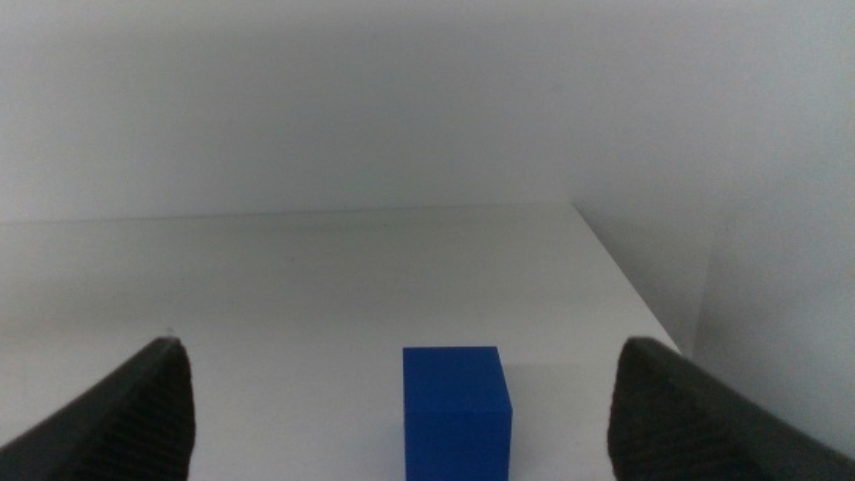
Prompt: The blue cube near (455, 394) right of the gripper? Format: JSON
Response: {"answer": true}

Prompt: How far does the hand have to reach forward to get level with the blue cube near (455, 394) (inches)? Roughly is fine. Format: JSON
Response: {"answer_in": 7}

